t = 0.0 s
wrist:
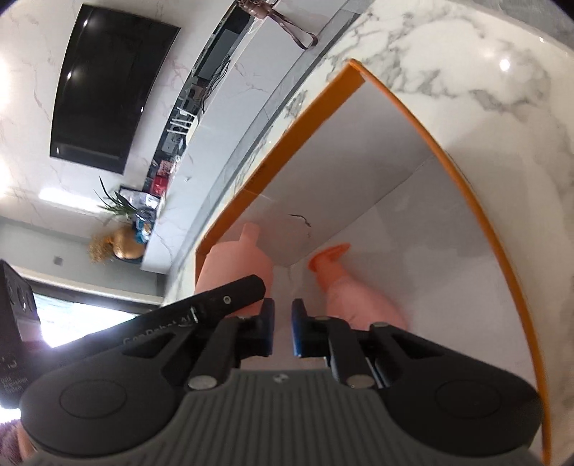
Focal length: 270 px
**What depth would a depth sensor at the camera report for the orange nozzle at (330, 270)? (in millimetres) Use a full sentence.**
The camera sees the orange nozzle at (330, 270) at a depth of 212 millimeters.

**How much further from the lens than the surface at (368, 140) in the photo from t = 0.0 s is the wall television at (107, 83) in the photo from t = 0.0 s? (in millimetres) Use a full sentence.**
The distance from the camera to the wall television at (107, 83) in the photo from t = 0.0 s exceeds that to the surface at (368, 140) in the photo from t = 0.0 s by 1024 millimeters.

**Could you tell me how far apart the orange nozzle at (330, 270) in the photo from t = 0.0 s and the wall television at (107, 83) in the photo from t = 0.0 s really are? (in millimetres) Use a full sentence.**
Measured point to point, the orange nozzle at (330, 270) in the photo from t = 0.0 s and the wall television at (107, 83) in the photo from t = 0.0 s are 1808 millimeters apart.

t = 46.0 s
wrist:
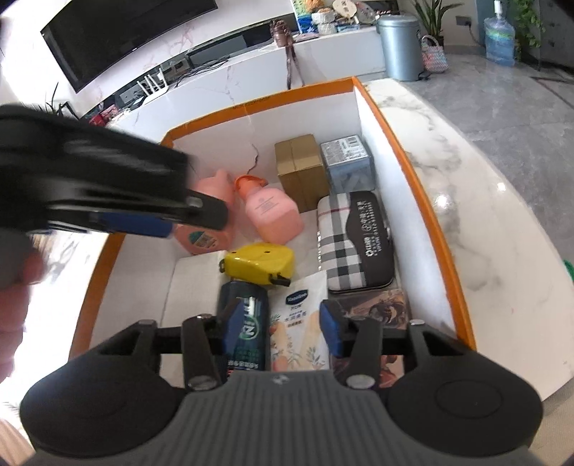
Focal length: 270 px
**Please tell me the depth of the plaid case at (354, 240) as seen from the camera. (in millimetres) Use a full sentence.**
The range from the camera to the plaid case at (354, 240) is 214 millimeters.

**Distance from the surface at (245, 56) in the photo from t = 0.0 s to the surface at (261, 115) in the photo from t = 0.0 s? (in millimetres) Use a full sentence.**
In the real scene, the surface at (261, 115) in the photo from t = 0.0 s and the surface at (245, 56) in the photo from t = 0.0 s are separated by 391 millimeters, point to point.

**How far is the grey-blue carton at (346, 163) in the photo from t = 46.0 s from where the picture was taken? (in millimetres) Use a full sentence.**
The estimated depth of the grey-blue carton at (346, 163) in the photo from t = 46.0 s from the camera is 230 millimeters.

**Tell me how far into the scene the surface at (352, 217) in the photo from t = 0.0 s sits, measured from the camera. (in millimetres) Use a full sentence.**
The depth of the surface at (352, 217) in the photo from t = 0.0 s is 237 millimeters.

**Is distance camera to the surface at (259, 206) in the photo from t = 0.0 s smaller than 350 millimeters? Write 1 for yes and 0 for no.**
1

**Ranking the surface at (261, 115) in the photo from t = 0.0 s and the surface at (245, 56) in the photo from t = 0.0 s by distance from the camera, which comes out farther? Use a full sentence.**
Seen from the camera, of the surface at (261, 115) in the photo from t = 0.0 s and the surface at (245, 56) in the photo from t = 0.0 s the further one is the surface at (261, 115) in the photo from t = 0.0 s.

